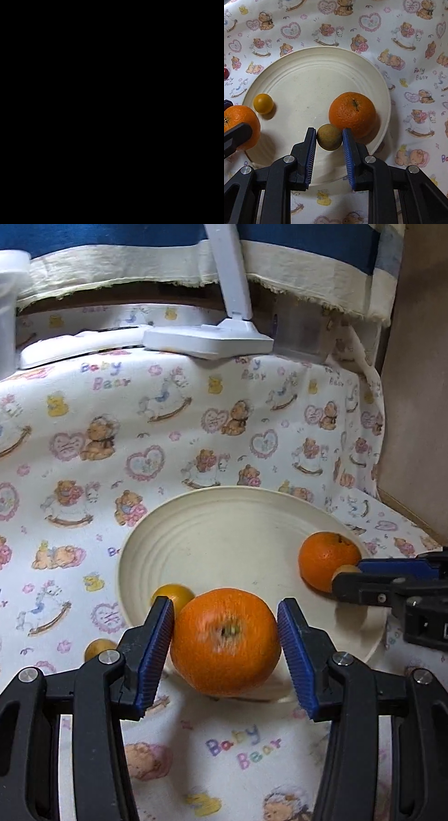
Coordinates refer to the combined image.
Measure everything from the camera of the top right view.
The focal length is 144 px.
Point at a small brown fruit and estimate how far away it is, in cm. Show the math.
Location: (329, 137)
Edges: (329, 123), (329, 151)
Span in pixels = 151 - 123 = 28 px
True span ≈ 2.5 cm
Depth = focal length · true span / span in pixels = 144 · 2.5 / 28 = 12.9 cm
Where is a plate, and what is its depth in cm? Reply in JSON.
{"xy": [320, 58], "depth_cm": 22.5}
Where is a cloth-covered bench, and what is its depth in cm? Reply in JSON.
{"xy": [411, 35], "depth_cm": 18.8}
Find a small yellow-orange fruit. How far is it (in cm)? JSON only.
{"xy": [263, 103], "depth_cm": 17.7}
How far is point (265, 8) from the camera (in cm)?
18.4
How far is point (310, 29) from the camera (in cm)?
22.2
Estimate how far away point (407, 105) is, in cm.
18.8
